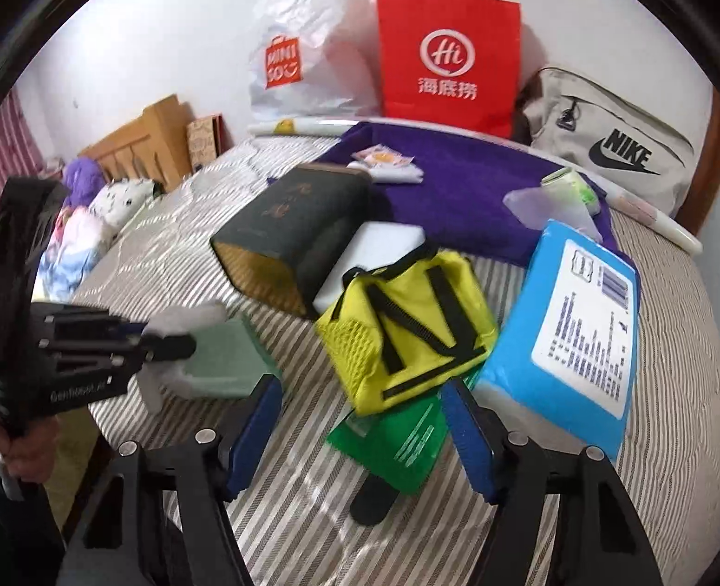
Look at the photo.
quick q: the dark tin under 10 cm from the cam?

no

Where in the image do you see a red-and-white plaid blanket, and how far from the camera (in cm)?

I can't see the red-and-white plaid blanket here.

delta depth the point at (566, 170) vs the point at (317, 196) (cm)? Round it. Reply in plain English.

6 cm, approximately.

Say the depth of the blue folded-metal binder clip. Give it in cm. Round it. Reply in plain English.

I don't see any blue folded-metal binder clip in this image.

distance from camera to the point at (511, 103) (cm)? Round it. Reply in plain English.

Somewhere near 34 cm.

